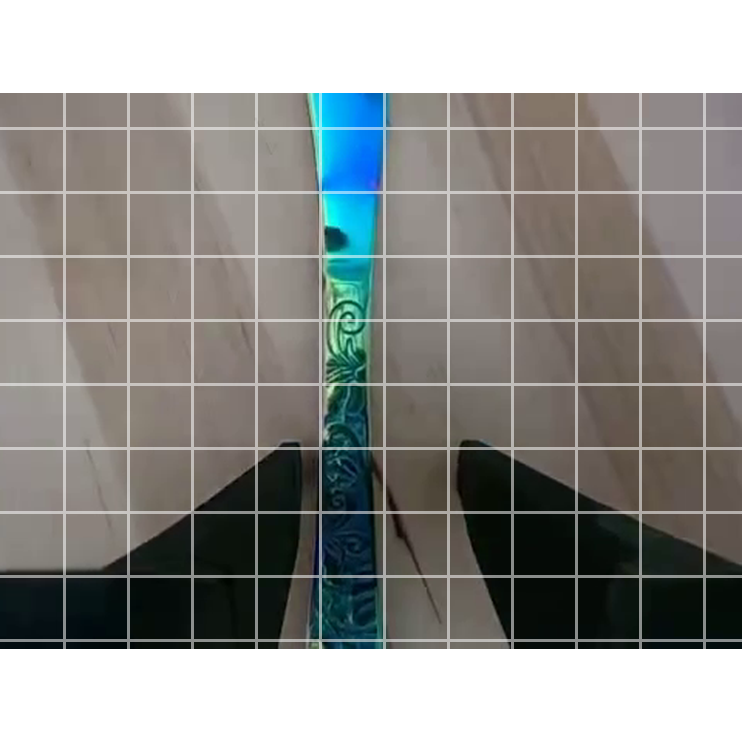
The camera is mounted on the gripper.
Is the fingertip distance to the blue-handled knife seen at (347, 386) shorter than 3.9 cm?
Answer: yes
